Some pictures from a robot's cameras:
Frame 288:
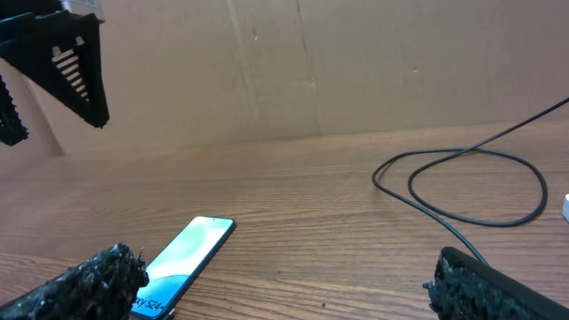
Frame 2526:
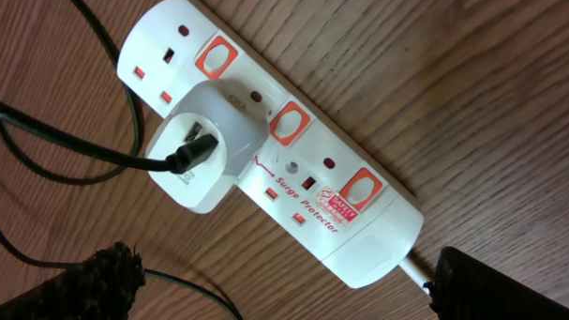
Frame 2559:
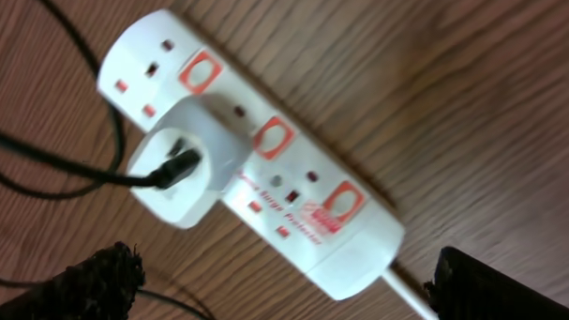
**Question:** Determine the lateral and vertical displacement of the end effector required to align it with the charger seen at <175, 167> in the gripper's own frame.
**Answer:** The planar move that aligns the end effector with the charger seen at <175, 167> is 1.9 inches to the left and 0.4 inches up.

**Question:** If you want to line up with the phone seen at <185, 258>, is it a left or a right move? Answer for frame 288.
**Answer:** To center on the phone seen at <185, 258>, the arm must translate left.

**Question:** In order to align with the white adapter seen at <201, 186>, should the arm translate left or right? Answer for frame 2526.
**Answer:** Compared with the jaws, the white adapter seen at <201, 186> is off to the left.

